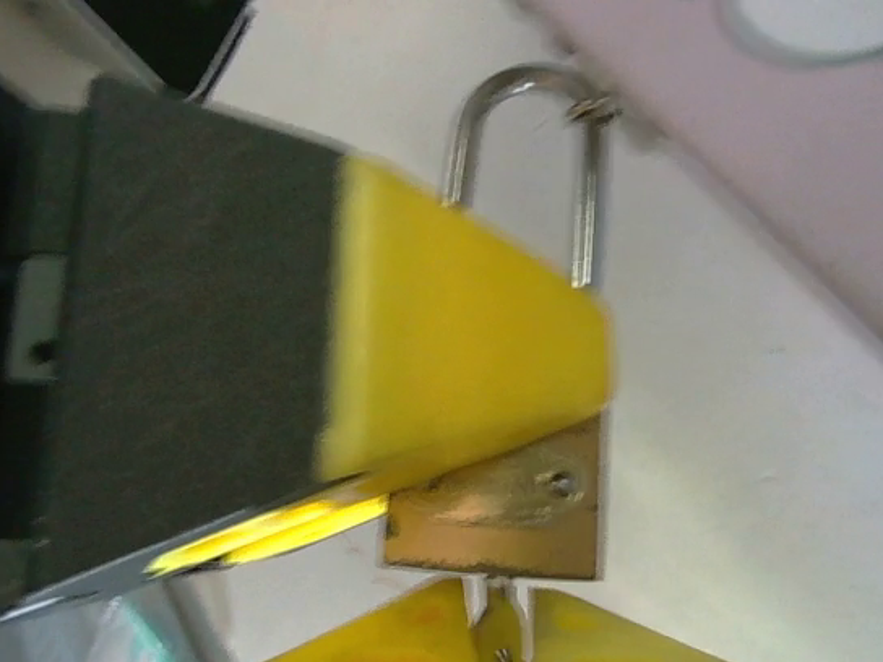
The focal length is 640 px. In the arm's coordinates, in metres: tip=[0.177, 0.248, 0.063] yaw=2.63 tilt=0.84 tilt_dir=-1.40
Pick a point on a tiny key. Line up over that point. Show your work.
Tiny key: at (502, 646)
Spot straight below the gripper: (643, 577)
Gap right in the image ≈ 0.007 m (measured parallel to the ground, though from here the point appears left of the landing spot)
Gap up in the image ≈ -0.001 m
Image right, in the arm's axes = (cos(yaw), sin(yaw)) = (cos(2.63), sin(2.63)) = (-0.872, 0.490)
Image up, in the arm's axes = (-sin(yaw), cos(yaw)) = (-0.490, -0.872)
Move = gap right · image right + gap up · image up = 0.007 · (-0.872, 0.490) + (-0.001) · (-0.490, -0.872) = (-0.006, 0.004) m
Goal = tip + move = (0.177, 0.248) + (-0.006, 0.004) = (0.171, 0.252) m
Length of the move = √((-0.006)² + 0.004²) = 0.007 m
Lined up before moving (within 0.02 m)? 0.007 < 0.02, so yes
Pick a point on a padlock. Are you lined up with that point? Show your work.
Padlock: at (516, 516)
Spot straight below the gripper: (643, 577)
Gap right in the image ≈ 0.009 m (measured parallel to the ground, though from here the point appears left of the landing spot)
Gap up in the image ≈ 0.015 m
Image right, in the arm's axes = (cos(yaw), sin(yaw)) = (cos(2.63), sin(2.63)) = (-0.872, 0.490)
Image up, in the arm's axes = (-sin(yaw), cos(yaw)) = (-0.490, -0.872)
Move = gap right · image right + gap up · image up = 0.009 · (-0.872, 0.490) + 0.015 · (-0.490, -0.872) = (-0.015, -0.009) m
Goal = tip + move = (0.177, 0.248) + (-0.015, -0.009) = (0.162, 0.239) m
Length of the move = √((-0.015)² + (-0.009)²) = 0.017 m
Lined up (within 0.02 m)? 0.017 < 0.02, so yes
